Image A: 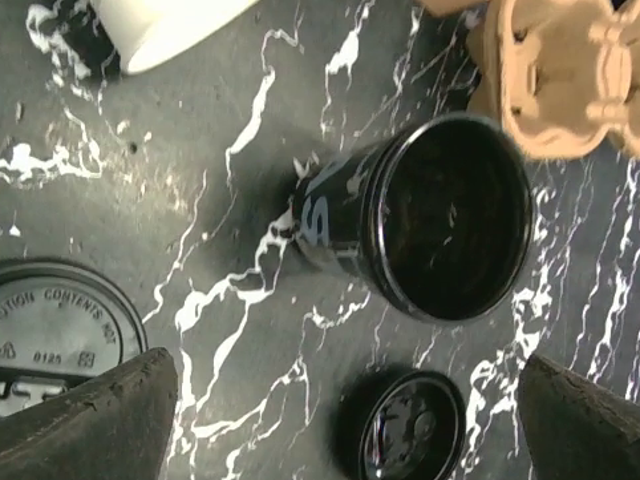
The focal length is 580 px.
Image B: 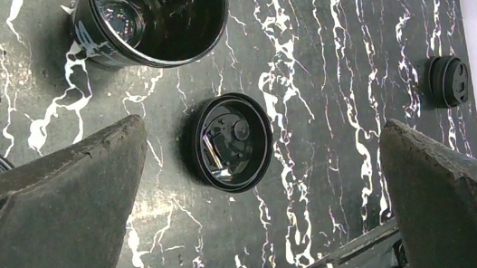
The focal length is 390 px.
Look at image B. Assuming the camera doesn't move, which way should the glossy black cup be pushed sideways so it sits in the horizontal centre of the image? right
